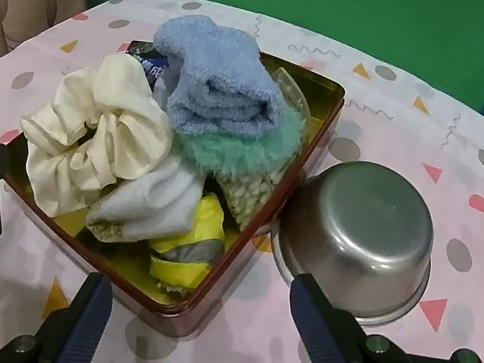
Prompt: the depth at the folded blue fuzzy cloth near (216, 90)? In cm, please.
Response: about 15.6 centimetres

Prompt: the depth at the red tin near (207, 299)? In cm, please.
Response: about 16.1 centimetres

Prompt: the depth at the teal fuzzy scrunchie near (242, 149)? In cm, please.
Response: about 17.2 centimetres

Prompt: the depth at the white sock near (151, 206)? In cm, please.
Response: about 16.4 centimetres

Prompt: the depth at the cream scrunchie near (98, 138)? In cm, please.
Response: about 17.3 centimetres

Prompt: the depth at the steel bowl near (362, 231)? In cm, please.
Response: about 18.1 centimetres

